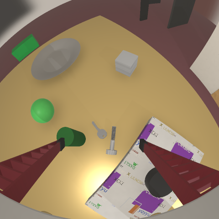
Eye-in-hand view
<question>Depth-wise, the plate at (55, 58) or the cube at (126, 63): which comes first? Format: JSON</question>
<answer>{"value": "cube"}</answer>
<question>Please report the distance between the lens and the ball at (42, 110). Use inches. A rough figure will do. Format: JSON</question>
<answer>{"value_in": 9}</answer>
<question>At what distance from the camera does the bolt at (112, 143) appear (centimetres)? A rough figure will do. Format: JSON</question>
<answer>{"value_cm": 24}</answer>
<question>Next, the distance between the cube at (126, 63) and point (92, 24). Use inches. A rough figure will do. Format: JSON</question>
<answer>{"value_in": 14}</answer>
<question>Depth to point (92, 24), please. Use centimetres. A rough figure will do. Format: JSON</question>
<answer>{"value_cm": 42}</answer>
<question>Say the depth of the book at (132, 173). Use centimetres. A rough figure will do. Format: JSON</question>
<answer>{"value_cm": 20}</answer>
